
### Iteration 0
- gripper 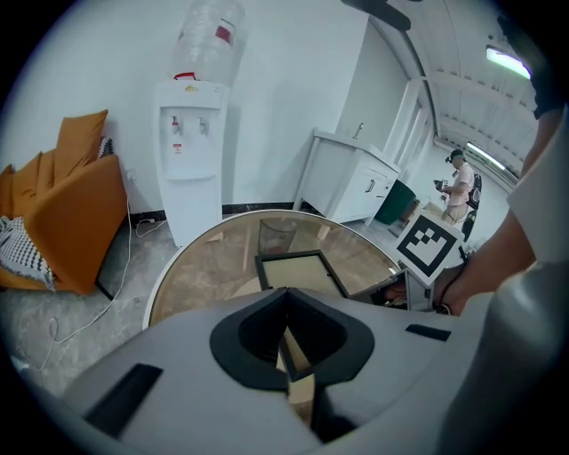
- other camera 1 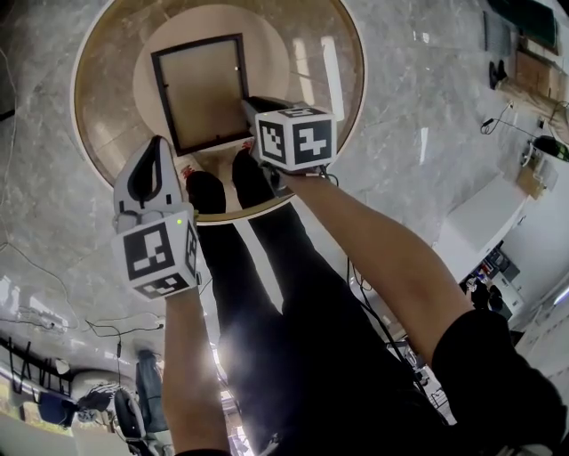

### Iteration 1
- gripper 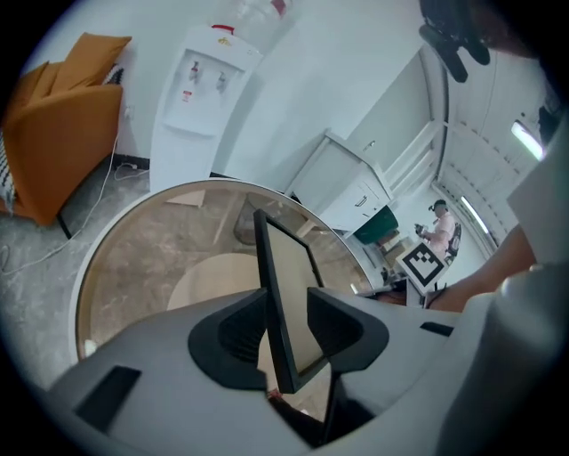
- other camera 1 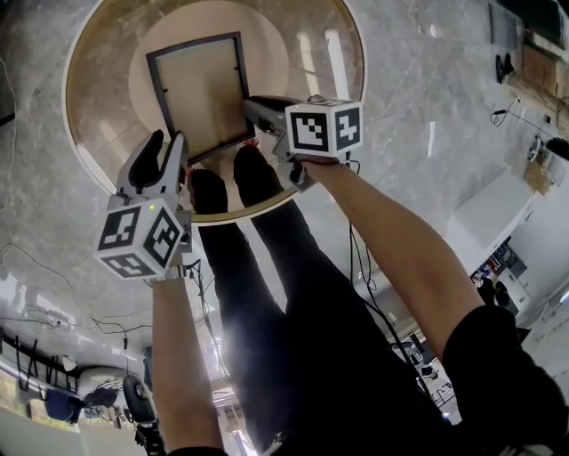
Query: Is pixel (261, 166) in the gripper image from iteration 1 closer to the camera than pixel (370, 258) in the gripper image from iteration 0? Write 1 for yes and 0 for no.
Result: 0
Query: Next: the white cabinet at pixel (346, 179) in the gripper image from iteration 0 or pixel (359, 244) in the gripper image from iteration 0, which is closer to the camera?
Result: Pixel (359, 244) in the gripper image from iteration 0.
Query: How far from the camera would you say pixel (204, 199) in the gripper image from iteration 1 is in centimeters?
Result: Approximately 27.9 cm.
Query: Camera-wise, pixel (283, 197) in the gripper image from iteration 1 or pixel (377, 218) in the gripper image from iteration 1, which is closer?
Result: Pixel (283, 197) in the gripper image from iteration 1.
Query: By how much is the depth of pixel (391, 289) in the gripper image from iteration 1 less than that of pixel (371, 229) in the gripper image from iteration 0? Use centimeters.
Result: 147.5 cm.
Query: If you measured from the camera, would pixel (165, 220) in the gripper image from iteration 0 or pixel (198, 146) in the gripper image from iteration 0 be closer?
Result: Pixel (198, 146) in the gripper image from iteration 0.
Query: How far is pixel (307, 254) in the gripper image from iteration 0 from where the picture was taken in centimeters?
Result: Approximately 28.6 cm.
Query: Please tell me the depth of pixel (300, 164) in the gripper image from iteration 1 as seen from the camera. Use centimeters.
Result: Approximately 115.7 cm.
